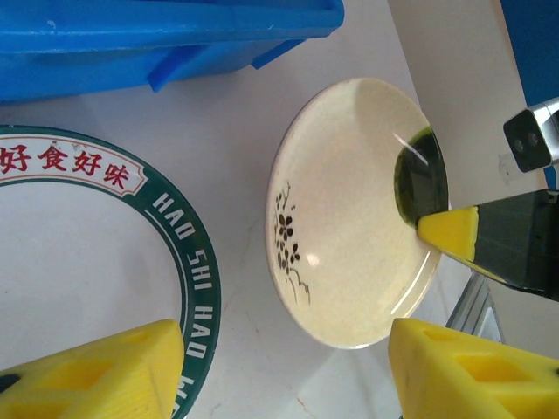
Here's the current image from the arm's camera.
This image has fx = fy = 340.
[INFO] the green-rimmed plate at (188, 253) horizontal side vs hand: left
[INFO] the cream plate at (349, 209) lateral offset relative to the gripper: right 0.041 m
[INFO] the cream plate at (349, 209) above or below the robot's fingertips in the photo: above
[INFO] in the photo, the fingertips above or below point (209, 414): above
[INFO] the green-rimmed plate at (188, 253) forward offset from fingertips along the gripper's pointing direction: 0.111 m
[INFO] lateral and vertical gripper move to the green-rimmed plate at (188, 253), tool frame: left 0.059 m and down 0.046 m
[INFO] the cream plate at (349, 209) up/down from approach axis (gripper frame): down 0.022 m
